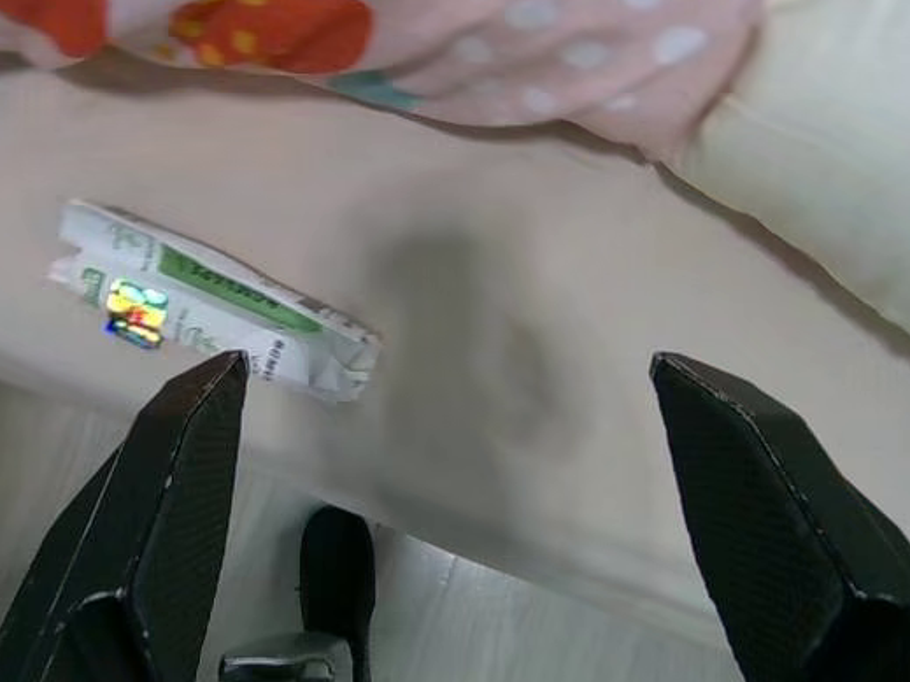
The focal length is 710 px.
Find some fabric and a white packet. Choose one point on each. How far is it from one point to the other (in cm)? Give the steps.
Fabric: pixel (826, 144), depth ≈ 21.1 cm
White packet: pixel (305, 346), depth ≈ 27.0 cm
Gap across the image ≈ 17.5 cm
Depth gap = 27.0 − 21.1 = 5.9 cm
Distance = √(gap across the image² + depth gap²) = √(17.5² + 5.9²) = 18.5 cm
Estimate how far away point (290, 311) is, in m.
0.27
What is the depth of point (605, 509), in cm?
25.9
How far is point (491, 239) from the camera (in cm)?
27.7
